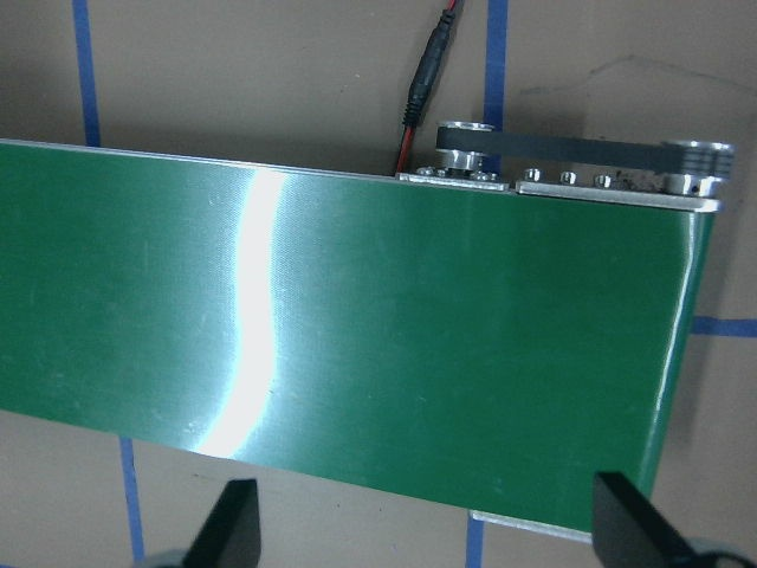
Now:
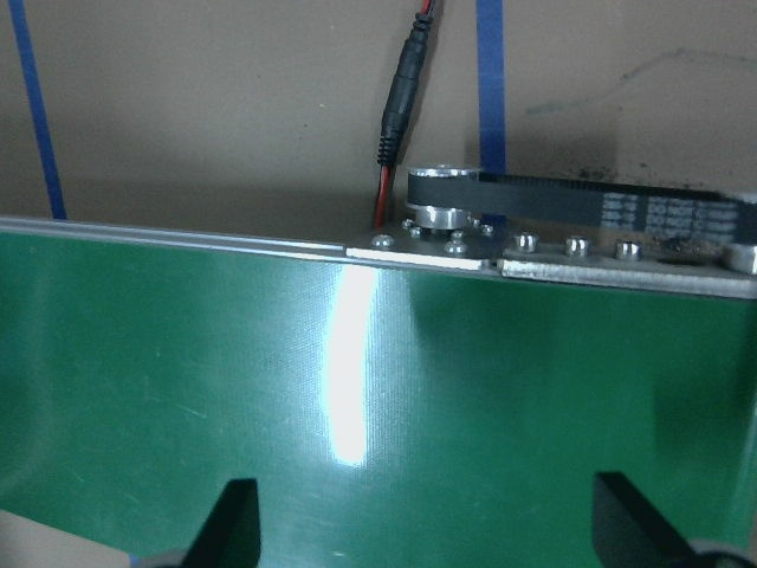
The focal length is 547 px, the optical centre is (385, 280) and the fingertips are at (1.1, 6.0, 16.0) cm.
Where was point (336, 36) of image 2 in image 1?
[374, 21]
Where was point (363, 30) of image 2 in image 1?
[398, 19]
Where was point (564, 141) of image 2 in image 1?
[547, 116]
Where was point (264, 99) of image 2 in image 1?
[306, 67]
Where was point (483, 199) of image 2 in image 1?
[500, 145]
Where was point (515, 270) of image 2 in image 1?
[529, 189]
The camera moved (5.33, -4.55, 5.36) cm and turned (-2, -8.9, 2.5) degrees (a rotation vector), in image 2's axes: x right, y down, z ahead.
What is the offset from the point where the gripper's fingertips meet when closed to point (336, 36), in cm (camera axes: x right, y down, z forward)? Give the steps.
Same point in image 1: (374, 21)
Lens distortion: small
With the camera's turn undone = (374, 21) rotated by (2, 8.9, -2.5) degrees = (448, -6)
Parallax in x = 448 - 336 = 112 px
Pixels from centre = 448 - 385 = 63 px
Depth = (focal length × move right - pixels from centre × move ahead) / parallax = (547 × 5.33 - 63 × 5.36) / 112 = (2915.51 - 337.68) / 112 = 2577.83 / 112 = 23.0 cm
Right of the camera = (x - centre x) × depth / focal length = (336 - 385) × 23.0 / 547 = -2.1 cm
Down from the camera = (y - centre y) × depth / focal length = (36 - 280) × 23.0 / 547 = -10.3 cm
From the fingertips = (right, down, depth) - fingertips = (-2.1, -10.3, 23.0) - (1.1, 6.0, 16.0) = (-3.2, -16.3, 7.0) cm
Between the fingers? no
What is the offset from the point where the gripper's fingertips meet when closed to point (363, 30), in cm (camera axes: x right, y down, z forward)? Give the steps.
Same point in image 1: (398, 19)
Lens distortion: small
With the camera's turn undone = (398, 19) rotated by (2, 8.9, -2.5) degrees = (473, -11)
Parallax in x = 473 - 363 = 110 px
Pixels from centre = 473 - 385 = 88 px
Depth = (focal length × move right - pixels from centre × move ahead) / parallax = (547 × 5.33 - 88 × 5.36) / 110 = (2915.51 - 471.68) / 110 = 2443.83 / 110 = 22.2 cm
Right of the camera = (x - centre x) × depth / focal length = (363 - 385) × 22.2 / 547 = -0.9 cm
Down from the camera = (y - centre y) × depth / focal length = (30 - 280) × 22.2 / 547 = -10.1 cm
From the fingertips = (right, down, depth) - fingertips = (-0.9, -10.1, 22.2) - (1.1, 6.0, 16.0) = (-2.0, -16.1, 6.2) cm
Between the fingers? no
